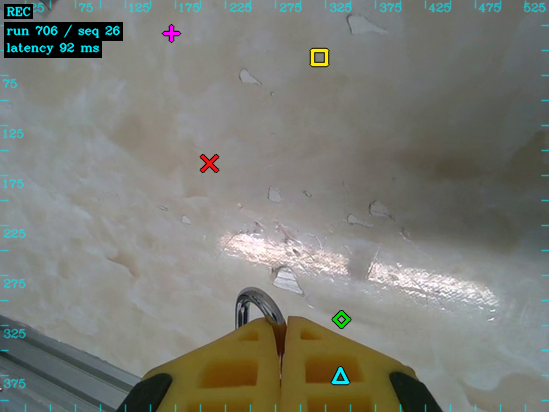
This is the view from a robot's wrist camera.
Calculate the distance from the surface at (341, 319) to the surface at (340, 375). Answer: 89 mm
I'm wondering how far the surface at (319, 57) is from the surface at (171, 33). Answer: 76 mm
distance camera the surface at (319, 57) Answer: 137 mm
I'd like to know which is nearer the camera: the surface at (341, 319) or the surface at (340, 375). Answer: The surface at (340, 375)
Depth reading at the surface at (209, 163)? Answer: 170 mm
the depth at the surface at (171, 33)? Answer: 162 mm
